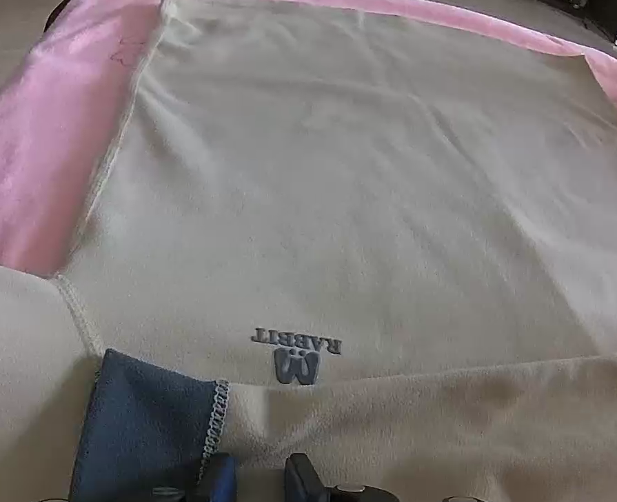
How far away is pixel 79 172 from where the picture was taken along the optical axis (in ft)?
0.780

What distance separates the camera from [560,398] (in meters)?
0.186

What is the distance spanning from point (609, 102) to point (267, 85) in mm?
317

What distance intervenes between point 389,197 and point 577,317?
0.107 metres

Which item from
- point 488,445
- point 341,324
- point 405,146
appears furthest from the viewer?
point 405,146

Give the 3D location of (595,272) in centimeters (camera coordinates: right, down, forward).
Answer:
(15.3, 0.5, 24.3)

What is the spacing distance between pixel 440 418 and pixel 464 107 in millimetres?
231

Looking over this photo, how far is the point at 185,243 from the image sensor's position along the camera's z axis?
0.208m

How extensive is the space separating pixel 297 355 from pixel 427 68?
0.880 feet

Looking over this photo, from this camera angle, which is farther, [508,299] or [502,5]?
[502,5]

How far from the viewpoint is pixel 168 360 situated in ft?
0.555

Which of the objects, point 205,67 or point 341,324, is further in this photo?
point 205,67

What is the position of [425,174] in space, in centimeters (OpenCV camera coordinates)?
(6.2, -4.2, 26.8)

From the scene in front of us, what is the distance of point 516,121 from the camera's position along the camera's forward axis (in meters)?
0.334

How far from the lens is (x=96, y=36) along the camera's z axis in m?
0.342

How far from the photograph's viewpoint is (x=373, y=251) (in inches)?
8.74

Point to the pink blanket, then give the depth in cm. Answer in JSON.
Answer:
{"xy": [16, 165], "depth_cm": 23.7}

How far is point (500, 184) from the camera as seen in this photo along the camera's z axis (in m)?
0.277
